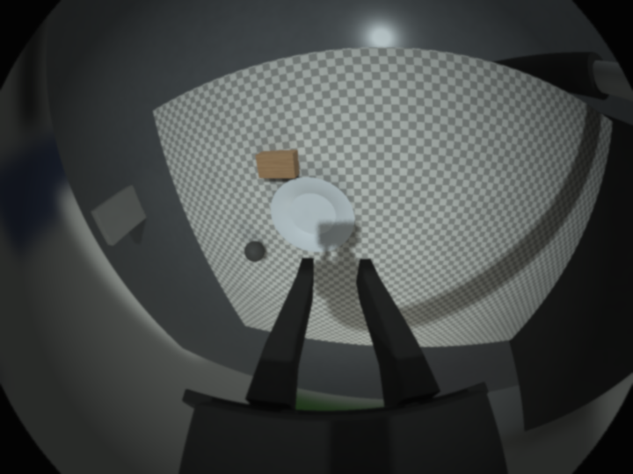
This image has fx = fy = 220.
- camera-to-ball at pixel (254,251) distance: 40.8 cm.
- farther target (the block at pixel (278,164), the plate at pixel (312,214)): The plate.
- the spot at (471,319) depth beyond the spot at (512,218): 16.7 cm.
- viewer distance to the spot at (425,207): 31.5 cm.
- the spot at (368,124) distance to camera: 26.4 cm.
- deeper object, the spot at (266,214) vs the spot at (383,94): The spot at (266,214).
